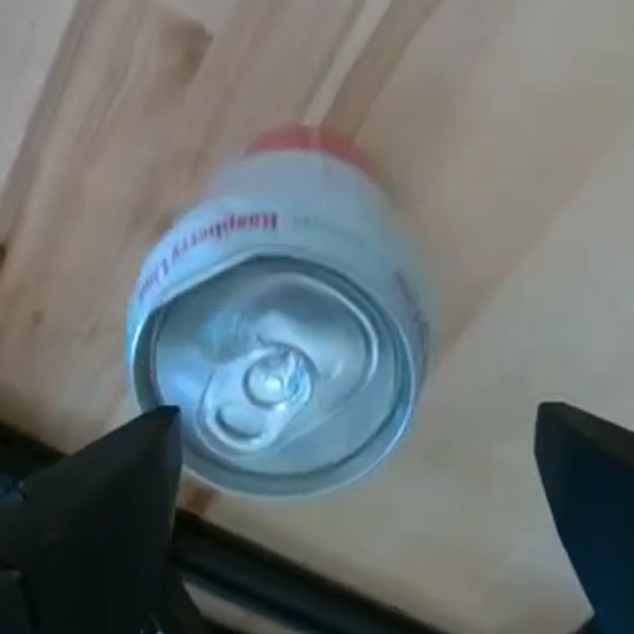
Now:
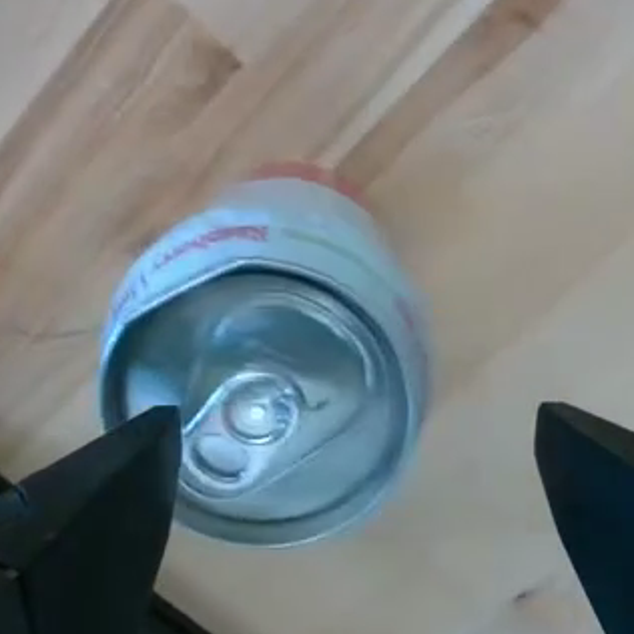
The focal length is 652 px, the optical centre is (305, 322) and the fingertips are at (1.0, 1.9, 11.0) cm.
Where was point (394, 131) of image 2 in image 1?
[373, 68]
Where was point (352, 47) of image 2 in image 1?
out of view
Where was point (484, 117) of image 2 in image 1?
[459, 32]
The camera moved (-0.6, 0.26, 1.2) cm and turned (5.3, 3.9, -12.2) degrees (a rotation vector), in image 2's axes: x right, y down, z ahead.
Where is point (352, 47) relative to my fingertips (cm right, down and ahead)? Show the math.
Same point in image 1: out of view, so can't triangulate
Estimated depth ≈ 21.0 cm
Right of the camera = (x - centre x) · depth / focal length = (352 - 305) · 21.0 / 652 = 1.5 cm
Down from the camera = (y - centre y) · depth / focal length = (47 - 322) · 21.0 / 652 = -8.9 cm
From the fingertips = (right, down, depth) - fingertips = (1.5, -8.9, 21.0) - (1.0, 1.9, 11.0) = (0.5, -10.8, 10.0) cm
Between the fingers? no
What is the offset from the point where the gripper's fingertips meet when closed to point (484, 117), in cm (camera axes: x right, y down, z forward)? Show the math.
Same point in image 1: (459, 32)
Lens distortion: small
With the camera's turn undone = (459, 32) rotated by (-5.3, -3.9, 12.2) degrees = (457, 137)
Shift in x = 457 - 484 = -27 px
Pixels from centre = 457 - 305 = 152 px
Depth = (focal length · move right - pixels from centre · move ahead) / shift = (652 · (-0.6) - 152 · 1.2) / (-27) = (-391.2 - 182.4) / (-27) = -573.6 / (-27) = 21.2 cm
Right of the camera = (x - centre x) · depth / focal length = (484 - 305) · 21.2 / 652 = 5.8 cm
Down from the camera = (y - centre y) · depth / focal length = (117 - 322) · 21.2 / 652 = -6.7 cm
From the fingertips = (right, down, depth) - fingertips = (5.8, -6.7, 21.2) - (1.0, 1.9, 11.0) = (4.8, -8.6, 10.2) cm
Between the fingers? no
